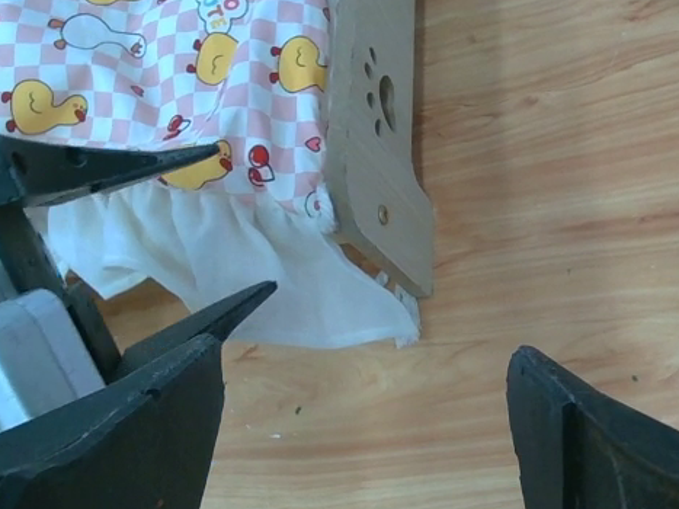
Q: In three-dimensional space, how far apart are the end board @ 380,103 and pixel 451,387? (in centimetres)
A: around 19.3 cm
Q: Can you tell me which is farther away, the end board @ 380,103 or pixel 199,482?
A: the end board @ 380,103
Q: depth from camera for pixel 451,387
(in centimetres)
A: around 41.8 cm
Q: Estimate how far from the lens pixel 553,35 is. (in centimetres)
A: around 48.0 cm
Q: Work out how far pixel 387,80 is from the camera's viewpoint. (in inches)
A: around 16.1 in
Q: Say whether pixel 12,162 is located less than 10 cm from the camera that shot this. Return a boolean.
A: false
